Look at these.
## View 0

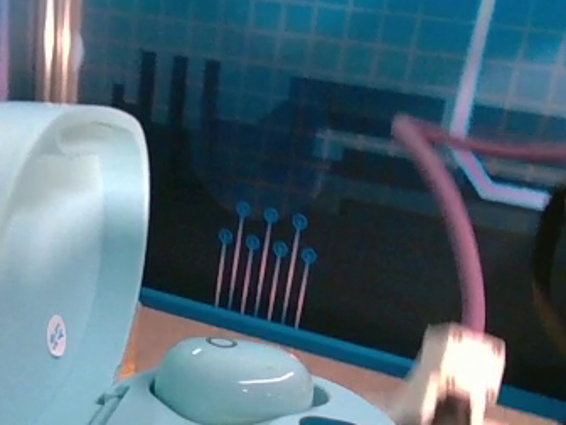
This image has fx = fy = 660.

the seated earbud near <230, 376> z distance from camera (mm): 78
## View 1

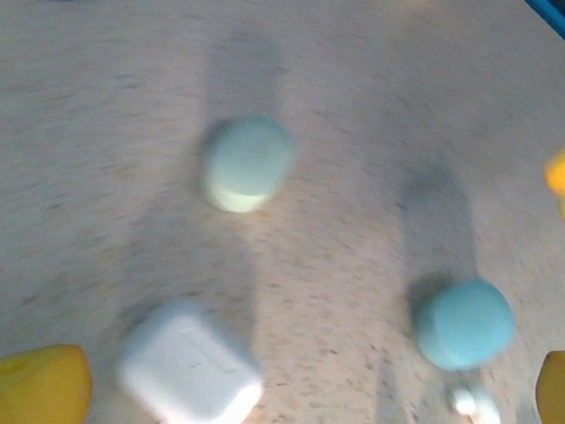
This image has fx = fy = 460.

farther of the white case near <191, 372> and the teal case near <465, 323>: teal case
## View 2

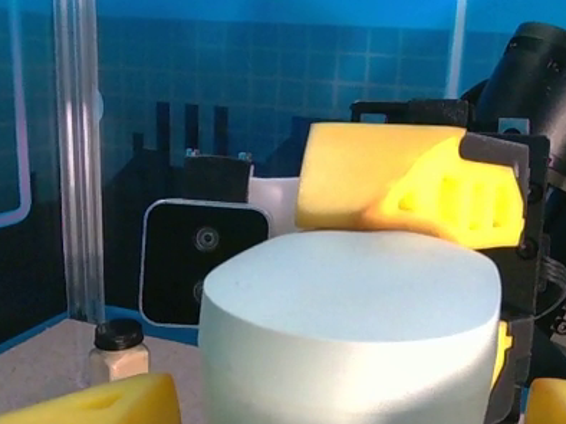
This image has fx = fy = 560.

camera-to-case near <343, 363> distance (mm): 60
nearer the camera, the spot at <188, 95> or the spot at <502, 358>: spot at <502, 358>
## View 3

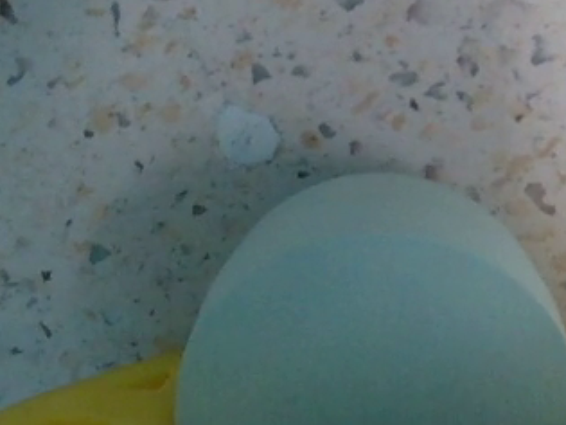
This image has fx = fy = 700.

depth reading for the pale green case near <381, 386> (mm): 63
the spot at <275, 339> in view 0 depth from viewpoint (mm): 799
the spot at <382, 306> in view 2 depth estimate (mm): 68
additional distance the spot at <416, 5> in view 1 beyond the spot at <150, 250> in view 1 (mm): 210
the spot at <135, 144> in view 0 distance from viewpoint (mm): 87
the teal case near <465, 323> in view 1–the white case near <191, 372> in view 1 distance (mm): 145
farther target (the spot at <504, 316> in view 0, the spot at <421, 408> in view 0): spot at <504, 316> in view 0
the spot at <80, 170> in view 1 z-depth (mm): 242
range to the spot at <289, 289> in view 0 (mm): 821
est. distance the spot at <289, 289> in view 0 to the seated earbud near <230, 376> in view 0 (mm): 748
